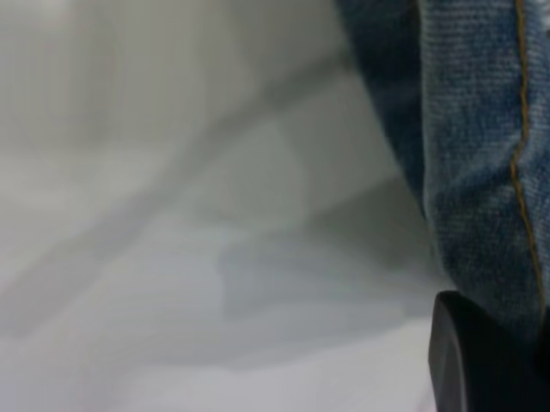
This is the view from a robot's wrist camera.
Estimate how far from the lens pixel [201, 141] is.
I'd say 10cm.
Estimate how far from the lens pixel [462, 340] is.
I'd say 10cm.
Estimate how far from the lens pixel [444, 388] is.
I'd say 12cm.
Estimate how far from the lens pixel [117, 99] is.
I'd say 10cm.
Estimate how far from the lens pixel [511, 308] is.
I'd say 11cm.
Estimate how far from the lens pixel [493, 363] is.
I'd say 9cm.
